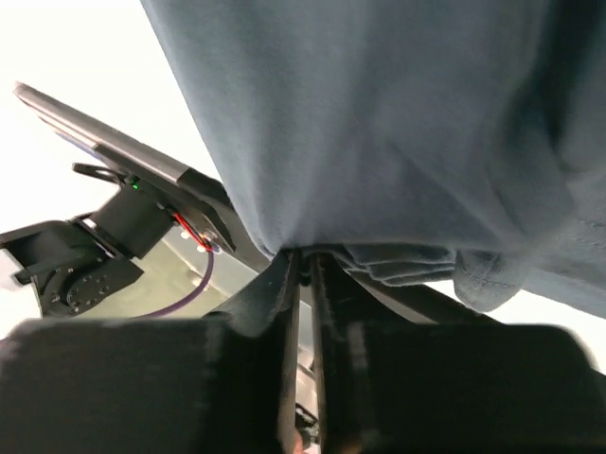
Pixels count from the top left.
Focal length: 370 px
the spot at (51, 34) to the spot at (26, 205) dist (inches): 17.1
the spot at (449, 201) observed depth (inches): 4.7
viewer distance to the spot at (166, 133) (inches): 8.8
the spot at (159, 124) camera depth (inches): 8.7
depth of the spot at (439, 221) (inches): 5.0
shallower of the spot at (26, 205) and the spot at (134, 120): spot at (134, 120)
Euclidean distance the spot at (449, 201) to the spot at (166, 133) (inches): 7.0
